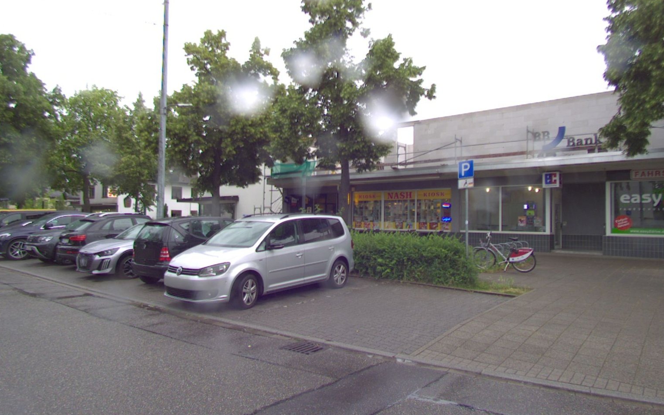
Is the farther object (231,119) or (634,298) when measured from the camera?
(231,119)

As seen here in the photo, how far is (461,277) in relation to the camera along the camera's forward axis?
9.95 meters

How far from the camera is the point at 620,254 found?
55.5 feet

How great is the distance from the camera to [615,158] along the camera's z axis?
625 inches

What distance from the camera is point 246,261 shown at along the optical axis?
754 cm

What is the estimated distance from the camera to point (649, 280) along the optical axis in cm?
1086

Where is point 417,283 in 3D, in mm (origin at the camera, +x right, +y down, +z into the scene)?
(1986, 1723, 10203)

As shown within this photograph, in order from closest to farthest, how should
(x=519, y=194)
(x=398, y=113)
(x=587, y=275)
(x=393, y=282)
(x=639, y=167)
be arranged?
(x=393, y=282), (x=587, y=275), (x=398, y=113), (x=639, y=167), (x=519, y=194)

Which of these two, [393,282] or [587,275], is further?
[587,275]

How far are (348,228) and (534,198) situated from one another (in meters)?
15.7

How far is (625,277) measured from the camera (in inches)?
442

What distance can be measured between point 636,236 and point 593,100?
5364 millimetres

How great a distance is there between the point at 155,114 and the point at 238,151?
463 centimetres

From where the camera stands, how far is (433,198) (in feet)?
72.3

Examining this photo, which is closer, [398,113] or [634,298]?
[634,298]

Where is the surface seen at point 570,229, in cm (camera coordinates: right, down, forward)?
(1054, 93, 1939)

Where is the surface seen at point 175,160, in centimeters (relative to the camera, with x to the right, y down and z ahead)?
(-750, -220, 2075)

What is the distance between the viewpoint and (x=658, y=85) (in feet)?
33.2

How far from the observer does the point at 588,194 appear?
1903 centimetres

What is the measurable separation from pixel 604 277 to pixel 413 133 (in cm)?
1271

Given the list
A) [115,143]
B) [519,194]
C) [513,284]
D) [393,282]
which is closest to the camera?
[513,284]

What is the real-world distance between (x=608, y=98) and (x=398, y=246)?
1219 cm

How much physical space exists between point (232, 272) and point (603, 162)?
15039 mm
